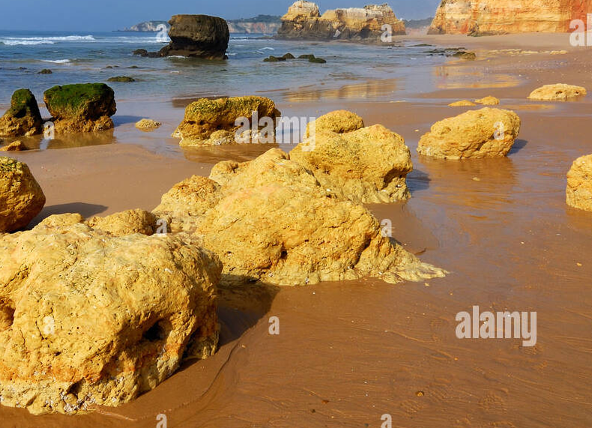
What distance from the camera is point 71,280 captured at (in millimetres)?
3591

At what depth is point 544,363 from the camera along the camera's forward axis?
406 centimetres

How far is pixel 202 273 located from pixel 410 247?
9.36ft

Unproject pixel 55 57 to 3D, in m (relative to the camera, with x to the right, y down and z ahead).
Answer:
(-20.63, -13.43, 47.86)

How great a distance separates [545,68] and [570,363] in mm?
26772

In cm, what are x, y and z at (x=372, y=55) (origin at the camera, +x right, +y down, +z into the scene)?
(686, -1431, 5141)

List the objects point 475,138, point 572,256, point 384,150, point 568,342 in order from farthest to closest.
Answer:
point 475,138 → point 384,150 → point 572,256 → point 568,342

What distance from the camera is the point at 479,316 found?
15.3 feet

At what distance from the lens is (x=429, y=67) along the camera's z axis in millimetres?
34334

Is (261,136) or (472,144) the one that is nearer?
(472,144)

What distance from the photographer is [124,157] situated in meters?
10.9

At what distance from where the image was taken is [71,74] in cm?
3221

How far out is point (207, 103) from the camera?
40.6 feet

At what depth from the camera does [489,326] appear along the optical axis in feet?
14.9

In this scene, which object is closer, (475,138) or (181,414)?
(181,414)

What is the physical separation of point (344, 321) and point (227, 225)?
145 cm

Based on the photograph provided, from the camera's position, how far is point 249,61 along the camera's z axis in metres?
46.4

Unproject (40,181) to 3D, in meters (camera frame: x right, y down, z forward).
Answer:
(-4.12, -0.53, 9.14)

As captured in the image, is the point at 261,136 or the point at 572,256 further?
the point at 261,136

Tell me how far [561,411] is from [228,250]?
2.94 metres

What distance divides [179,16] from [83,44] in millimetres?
33731

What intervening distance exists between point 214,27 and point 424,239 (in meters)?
44.8

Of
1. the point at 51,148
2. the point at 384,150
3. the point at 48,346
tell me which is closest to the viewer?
the point at 48,346
